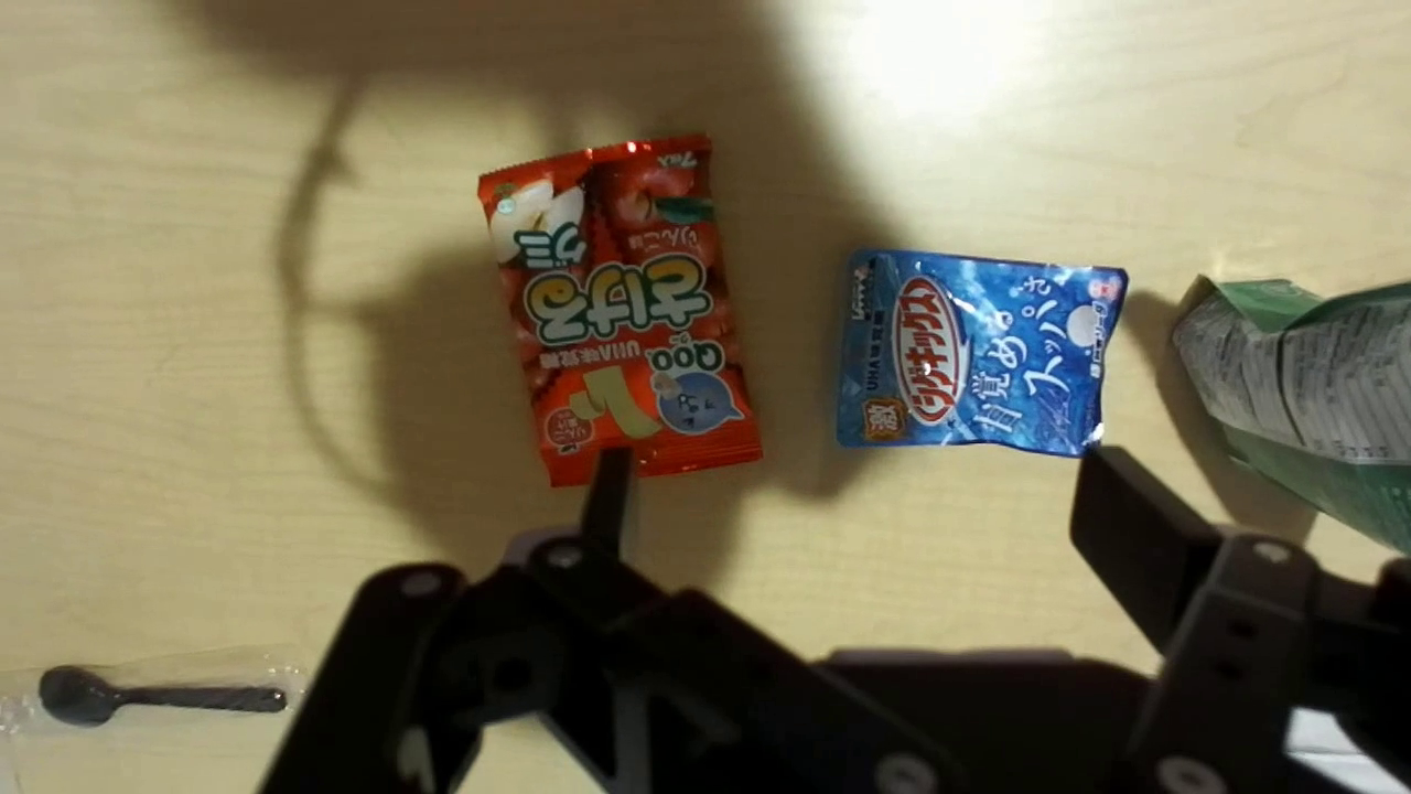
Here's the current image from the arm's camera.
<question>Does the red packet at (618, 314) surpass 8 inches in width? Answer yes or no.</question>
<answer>No.</answer>
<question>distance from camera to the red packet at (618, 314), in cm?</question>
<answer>The camera is 34.5 centimetres from the red packet at (618, 314).</answer>
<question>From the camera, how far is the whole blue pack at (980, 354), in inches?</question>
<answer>Roughly 14.0 inches.</answer>
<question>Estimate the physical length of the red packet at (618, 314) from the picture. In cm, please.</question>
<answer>14.5 centimetres, roughly.</answer>
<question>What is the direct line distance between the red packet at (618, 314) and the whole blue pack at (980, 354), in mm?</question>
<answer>They're about 158 millimetres apart.</answer>
